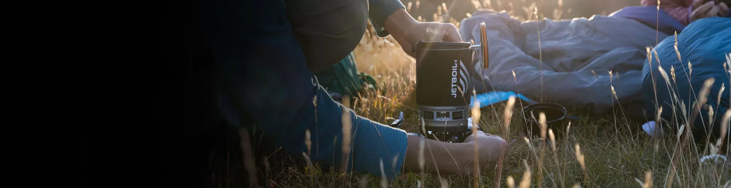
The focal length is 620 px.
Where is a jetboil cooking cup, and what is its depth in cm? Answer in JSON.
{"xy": [446, 83], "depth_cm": 117.3}
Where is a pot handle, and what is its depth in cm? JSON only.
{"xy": [483, 44], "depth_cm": 122.6}
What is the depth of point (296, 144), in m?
0.972
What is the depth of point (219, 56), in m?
0.879
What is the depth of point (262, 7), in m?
0.876
